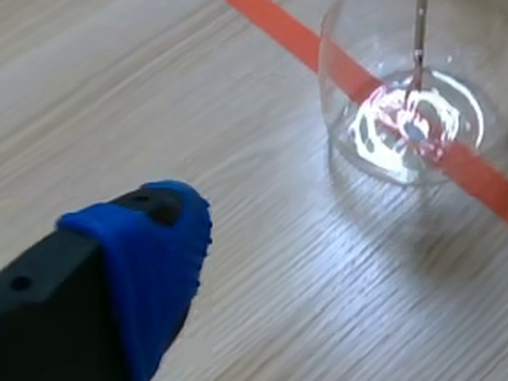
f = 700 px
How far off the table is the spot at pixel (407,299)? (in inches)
0.0 inches
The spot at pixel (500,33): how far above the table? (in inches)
2.7 inches
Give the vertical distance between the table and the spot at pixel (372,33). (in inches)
3.2 inches
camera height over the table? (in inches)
11.5 inches
